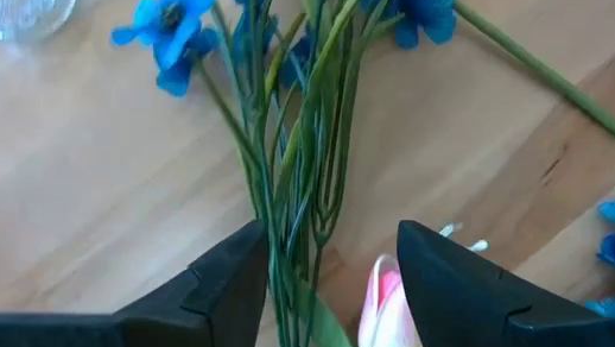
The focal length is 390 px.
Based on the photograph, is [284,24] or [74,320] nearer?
[74,320]

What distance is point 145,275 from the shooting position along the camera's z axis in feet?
0.572

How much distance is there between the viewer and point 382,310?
155 millimetres

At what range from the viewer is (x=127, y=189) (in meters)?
0.180

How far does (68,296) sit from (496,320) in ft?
0.600

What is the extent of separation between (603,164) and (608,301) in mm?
60

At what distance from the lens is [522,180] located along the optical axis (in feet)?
0.573

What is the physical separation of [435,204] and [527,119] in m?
0.059

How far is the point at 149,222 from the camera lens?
0.178 m

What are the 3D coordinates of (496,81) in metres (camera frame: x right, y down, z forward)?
(0.089, -0.043, 0.182)

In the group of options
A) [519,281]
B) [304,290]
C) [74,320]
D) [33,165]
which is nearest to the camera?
[74,320]

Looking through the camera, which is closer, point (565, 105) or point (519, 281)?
point (519, 281)

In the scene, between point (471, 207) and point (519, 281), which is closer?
point (519, 281)

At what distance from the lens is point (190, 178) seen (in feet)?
0.591

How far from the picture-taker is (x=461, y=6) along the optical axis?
185 mm

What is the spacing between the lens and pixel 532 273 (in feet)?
0.554

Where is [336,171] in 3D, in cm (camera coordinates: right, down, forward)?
(1.3, -0.1, 17.3)

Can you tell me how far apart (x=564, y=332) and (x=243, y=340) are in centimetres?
5.6

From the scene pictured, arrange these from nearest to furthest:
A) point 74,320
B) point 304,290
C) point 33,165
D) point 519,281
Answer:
1. point 74,320
2. point 519,281
3. point 304,290
4. point 33,165

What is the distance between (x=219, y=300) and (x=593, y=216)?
7.04 inches

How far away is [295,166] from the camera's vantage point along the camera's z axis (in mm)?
166

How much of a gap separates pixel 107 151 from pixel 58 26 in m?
0.072

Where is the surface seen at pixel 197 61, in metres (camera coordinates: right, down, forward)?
(-0.052, -0.053, 0.179)
